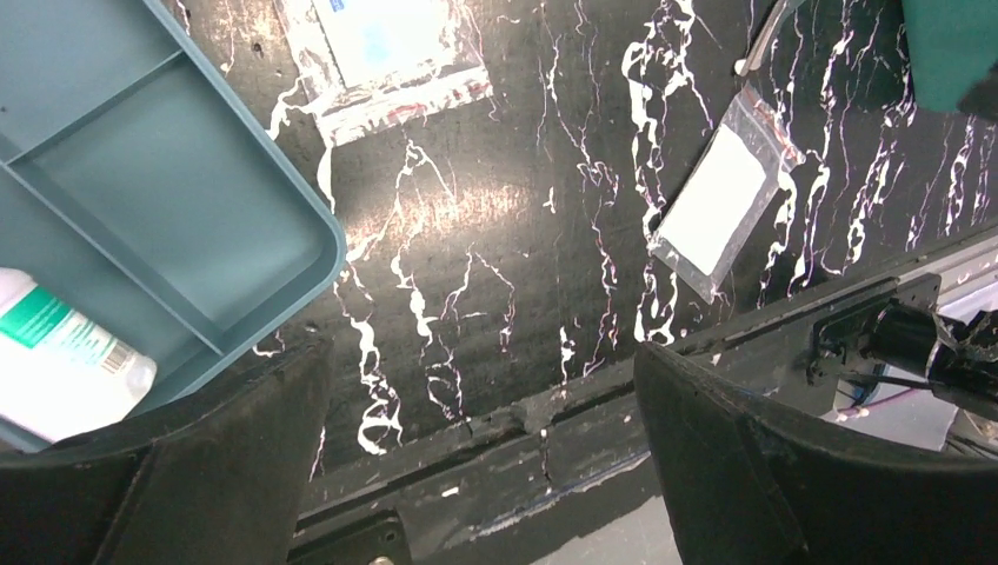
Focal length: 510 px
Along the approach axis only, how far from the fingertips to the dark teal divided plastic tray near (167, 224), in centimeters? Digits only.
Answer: 8.4
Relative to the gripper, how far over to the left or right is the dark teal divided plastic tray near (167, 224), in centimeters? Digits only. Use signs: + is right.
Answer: -14.1
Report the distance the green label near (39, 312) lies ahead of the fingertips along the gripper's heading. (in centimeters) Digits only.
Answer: 3.0
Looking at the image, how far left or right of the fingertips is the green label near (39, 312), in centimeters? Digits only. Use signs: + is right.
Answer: -16.6
